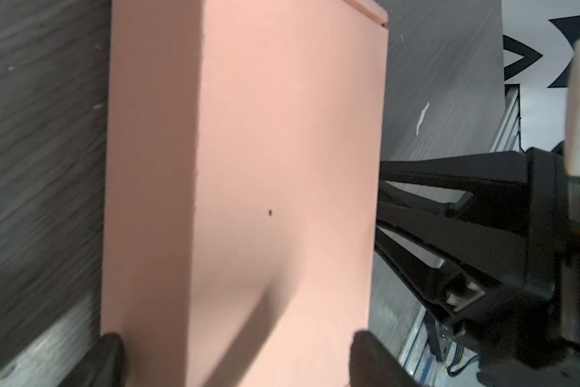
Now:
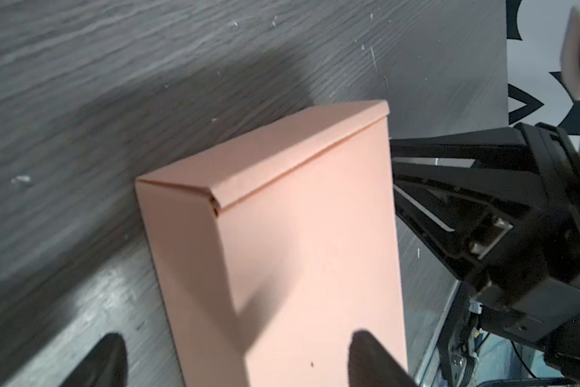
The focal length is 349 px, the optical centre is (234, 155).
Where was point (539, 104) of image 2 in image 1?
[537, 56]
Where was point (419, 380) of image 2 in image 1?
[406, 358]
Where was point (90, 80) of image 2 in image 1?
out of view
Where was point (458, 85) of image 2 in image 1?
[443, 40]
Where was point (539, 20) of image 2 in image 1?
out of view
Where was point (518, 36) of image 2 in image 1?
out of view
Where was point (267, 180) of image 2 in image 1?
moved
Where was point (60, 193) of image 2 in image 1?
out of view
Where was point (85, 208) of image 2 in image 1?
out of view
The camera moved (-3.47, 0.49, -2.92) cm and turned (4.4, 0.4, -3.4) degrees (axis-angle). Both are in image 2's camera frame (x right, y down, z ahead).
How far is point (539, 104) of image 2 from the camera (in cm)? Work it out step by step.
Same point in image 1: (537, 56)
Lens distortion: small, but non-square pixels can throw off triangulation
Estimated depth: about 54.1 cm
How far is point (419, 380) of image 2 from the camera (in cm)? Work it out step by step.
Same point in image 1: (406, 358)
Lens distortion: small, but non-square pixels can throw off triangulation
Estimated depth: about 32.0 cm
